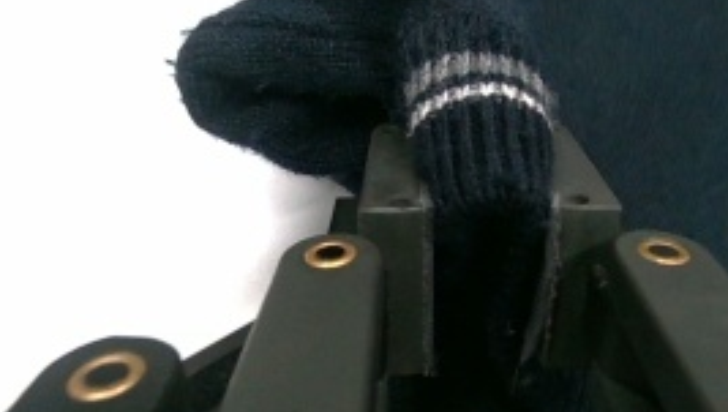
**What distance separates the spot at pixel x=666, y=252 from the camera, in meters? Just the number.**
0.075

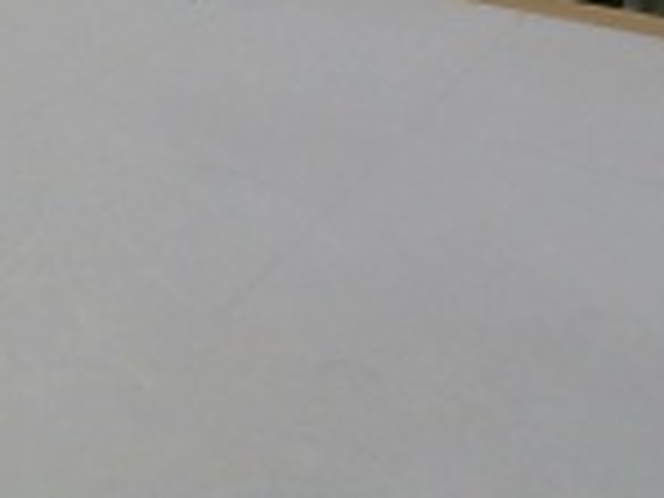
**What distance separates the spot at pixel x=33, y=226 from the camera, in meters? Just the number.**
0.268

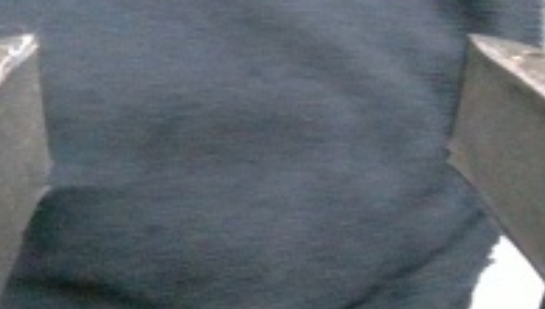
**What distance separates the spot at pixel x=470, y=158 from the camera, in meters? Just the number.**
0.112

